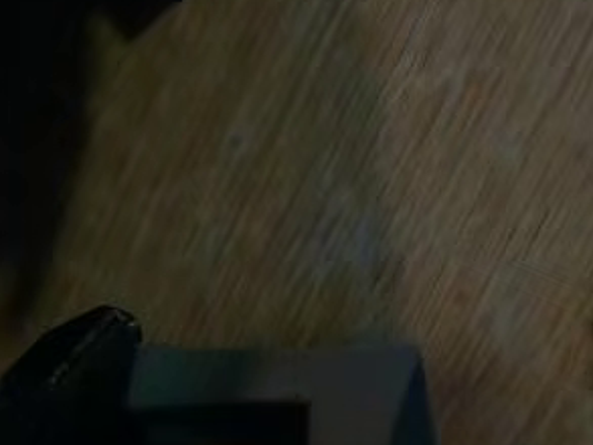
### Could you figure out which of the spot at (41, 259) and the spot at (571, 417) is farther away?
the spot at (41, 259)

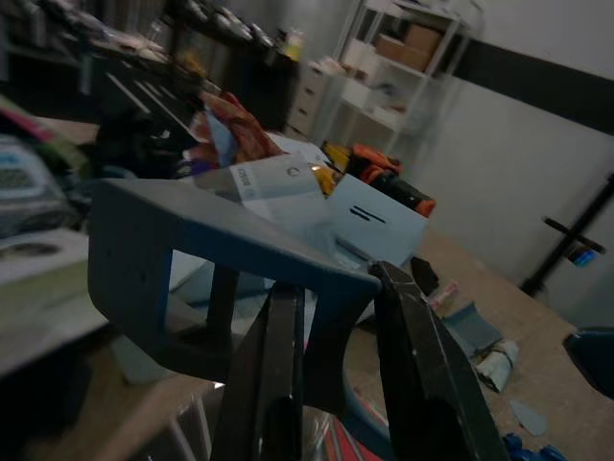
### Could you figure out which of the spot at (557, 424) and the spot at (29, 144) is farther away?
the spot at (557, 424)

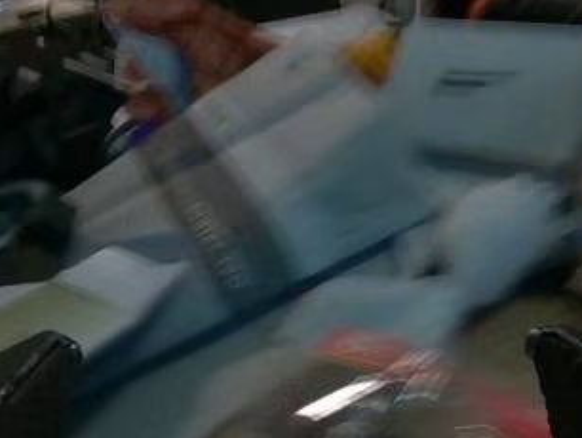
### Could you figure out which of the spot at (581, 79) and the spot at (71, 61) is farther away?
the spot at (71, 61)

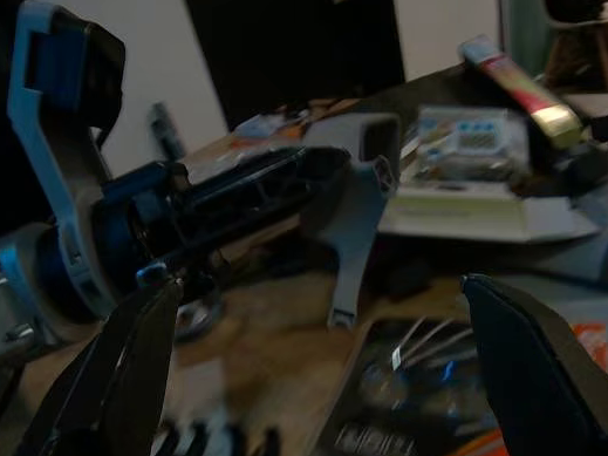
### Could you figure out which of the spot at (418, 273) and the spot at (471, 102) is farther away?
the spot at (471, 102)

